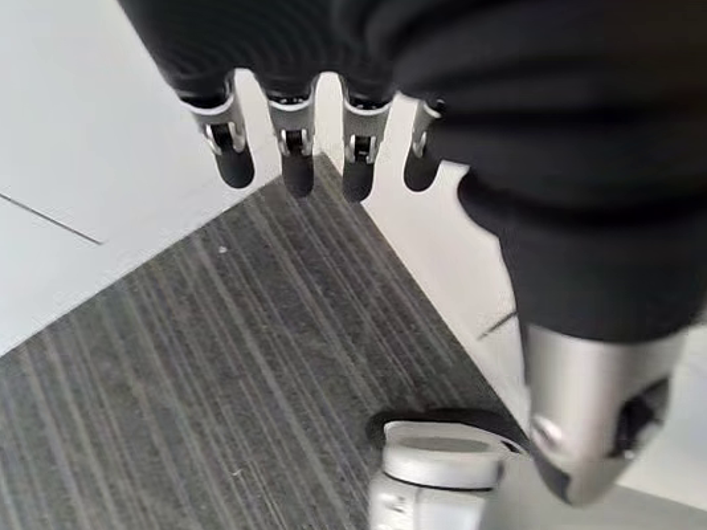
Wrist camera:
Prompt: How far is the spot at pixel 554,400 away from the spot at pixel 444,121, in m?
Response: approx 0.057 meters

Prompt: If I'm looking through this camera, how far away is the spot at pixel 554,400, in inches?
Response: Roughly 3.1 inches from the viewpoint.

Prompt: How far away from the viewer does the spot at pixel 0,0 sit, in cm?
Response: Depth: 36.5 centimeters.

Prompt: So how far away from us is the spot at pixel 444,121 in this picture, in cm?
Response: I'd say 6.7 centimeters.

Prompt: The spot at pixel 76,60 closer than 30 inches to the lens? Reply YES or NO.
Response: YES.

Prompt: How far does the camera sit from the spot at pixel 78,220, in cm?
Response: Roughly 59.3 centimeters from the viewpoint.

